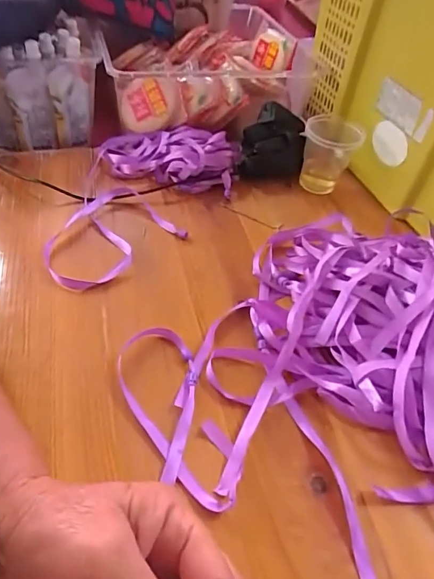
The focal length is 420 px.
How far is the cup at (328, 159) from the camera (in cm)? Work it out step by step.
Edges: (324, 114), (324, 195)
Real span ≈ 10.1 cm
Apparent span = 195 - 114 = 81 px
Depth = focal length * real span / apparent span = 420 * 10.1 / 81 = 52.4 cm
